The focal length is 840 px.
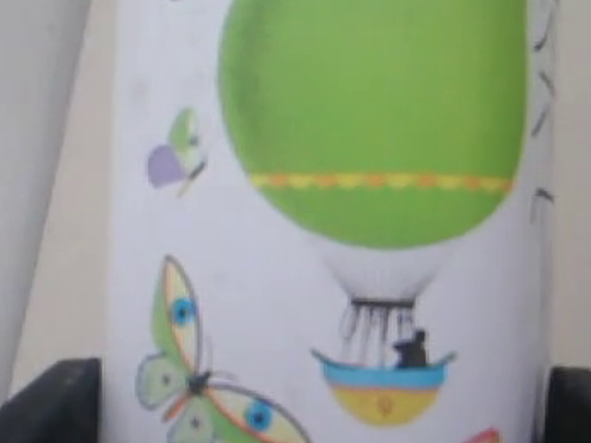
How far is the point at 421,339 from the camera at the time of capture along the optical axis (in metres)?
0.090

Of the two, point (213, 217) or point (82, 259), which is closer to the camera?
point (213, 217)

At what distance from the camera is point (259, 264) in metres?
0.092

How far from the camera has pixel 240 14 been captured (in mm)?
93

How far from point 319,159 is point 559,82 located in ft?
0.425

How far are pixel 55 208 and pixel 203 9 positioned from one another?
18.8 centimetres

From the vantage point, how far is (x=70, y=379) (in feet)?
0.337

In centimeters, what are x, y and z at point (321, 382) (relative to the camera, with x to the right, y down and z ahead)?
(0.3, 1.7, 9.0)

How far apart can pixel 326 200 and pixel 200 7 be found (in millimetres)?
27

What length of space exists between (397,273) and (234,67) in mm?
29

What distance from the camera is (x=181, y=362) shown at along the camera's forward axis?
9.4 centimetres

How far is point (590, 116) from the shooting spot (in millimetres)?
197

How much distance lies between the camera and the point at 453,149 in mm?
90

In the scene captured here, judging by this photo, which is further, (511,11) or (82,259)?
(82,259)

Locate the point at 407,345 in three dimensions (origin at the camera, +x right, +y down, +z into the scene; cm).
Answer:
(1.2, 1.3, 9.0)

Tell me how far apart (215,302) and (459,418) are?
0.029 m

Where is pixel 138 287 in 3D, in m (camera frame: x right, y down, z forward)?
(-0.018, 0.008, 0.098)

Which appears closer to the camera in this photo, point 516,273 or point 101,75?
point 516,273

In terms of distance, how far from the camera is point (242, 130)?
93 mm

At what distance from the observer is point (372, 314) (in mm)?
90
